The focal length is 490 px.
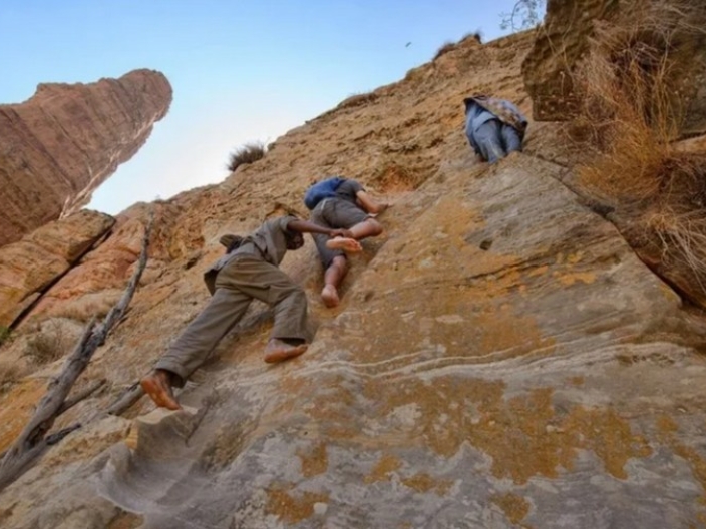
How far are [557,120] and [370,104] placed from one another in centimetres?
756

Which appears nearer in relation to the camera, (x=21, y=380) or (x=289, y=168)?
(x=21, y=380)

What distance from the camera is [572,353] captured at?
2.44 metres

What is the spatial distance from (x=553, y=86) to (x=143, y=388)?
4.18 m

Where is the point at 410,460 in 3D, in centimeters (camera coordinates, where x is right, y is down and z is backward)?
(26, 89, -223)

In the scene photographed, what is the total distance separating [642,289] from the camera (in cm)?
254

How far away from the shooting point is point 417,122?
7.99 m

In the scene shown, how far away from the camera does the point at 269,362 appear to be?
329 centimetres

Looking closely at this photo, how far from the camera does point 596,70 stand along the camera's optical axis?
352cm

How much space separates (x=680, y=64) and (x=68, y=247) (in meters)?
12.3

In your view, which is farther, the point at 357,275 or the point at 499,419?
the point at 357,275

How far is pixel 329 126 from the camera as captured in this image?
11029mm

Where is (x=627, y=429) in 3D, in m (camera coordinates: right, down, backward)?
(1.15, 0.69, -2.06)

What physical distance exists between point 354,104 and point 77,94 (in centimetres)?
1856

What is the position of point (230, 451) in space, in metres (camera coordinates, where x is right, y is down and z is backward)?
(-0.65, 1.00, -2.61)

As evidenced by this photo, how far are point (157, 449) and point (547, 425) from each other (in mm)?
2072

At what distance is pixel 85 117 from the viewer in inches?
931

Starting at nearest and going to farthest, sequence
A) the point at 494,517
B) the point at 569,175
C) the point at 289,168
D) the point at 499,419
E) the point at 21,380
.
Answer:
1. the point at 494,517
2. the point at 499,419
3. the point at 569,175
4. the point at 21,380
5. the point at 289,168

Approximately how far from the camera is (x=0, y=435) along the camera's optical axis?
442cm

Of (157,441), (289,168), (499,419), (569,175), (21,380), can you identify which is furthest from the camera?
(289,168)

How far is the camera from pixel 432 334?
2.91 metres

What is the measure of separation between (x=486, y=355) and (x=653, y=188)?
151 centimetres

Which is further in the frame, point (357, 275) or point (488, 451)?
point (357, 275)
